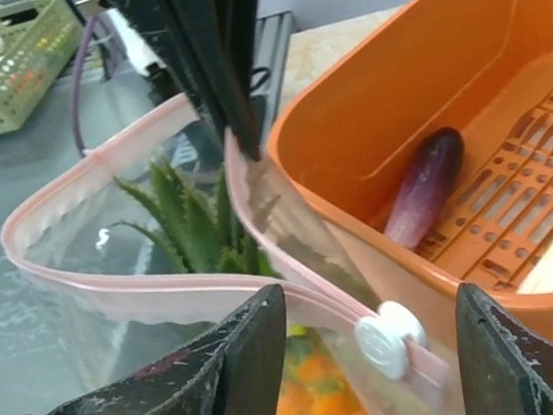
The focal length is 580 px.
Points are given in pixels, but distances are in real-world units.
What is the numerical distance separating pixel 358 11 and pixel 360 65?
472mm

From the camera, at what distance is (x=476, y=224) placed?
473 millimetres

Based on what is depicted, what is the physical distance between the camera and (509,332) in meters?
0.103

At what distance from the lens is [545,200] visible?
464mm

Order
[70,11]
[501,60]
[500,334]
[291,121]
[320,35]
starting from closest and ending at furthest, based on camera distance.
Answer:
[500,334]
[291,121]
[501,60]
[320,35]
[70,11]

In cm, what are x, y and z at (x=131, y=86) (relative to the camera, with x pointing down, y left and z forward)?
(-18.0, 20.9, 91.6)

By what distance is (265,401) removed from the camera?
0.392 ft

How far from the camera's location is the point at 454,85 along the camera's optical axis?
1.714 ft

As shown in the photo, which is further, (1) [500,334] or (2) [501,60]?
(2) [501,60]

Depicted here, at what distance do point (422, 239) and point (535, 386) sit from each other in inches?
15.70

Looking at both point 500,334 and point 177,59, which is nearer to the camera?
point 500,334

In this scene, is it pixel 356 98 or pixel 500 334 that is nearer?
pixel 500 334

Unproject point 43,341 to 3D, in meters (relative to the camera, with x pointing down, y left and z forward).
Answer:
(0.133, 0.225, 0.615)

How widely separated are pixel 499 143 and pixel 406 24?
0.150 metres

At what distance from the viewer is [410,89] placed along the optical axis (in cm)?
49.2

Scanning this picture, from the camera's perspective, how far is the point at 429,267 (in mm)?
284

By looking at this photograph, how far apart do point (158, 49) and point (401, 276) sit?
7.16 inches

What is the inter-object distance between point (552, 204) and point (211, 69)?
358mm

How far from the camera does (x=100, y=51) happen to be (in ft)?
3.156

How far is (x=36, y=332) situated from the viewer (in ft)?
2.062

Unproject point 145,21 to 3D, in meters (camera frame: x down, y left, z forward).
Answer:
(-0.061, 0.042, 0.201)

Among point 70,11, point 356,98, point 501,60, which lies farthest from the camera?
point 70,11

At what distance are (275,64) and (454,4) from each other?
0.358 metres
